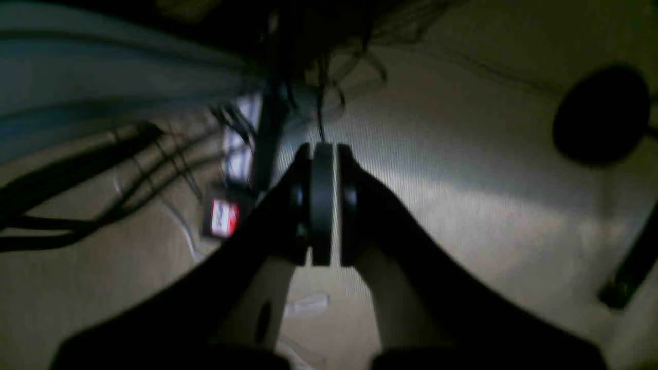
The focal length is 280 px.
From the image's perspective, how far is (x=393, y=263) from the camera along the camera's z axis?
6.5cm

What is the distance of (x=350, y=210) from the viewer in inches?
3.57

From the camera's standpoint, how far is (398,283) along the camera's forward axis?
0.209 ft

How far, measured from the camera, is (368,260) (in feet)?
0.28

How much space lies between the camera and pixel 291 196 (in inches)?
3.46

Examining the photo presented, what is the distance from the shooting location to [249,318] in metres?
0.06

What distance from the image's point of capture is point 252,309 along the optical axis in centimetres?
6.1

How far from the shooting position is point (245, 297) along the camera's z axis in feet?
0.18
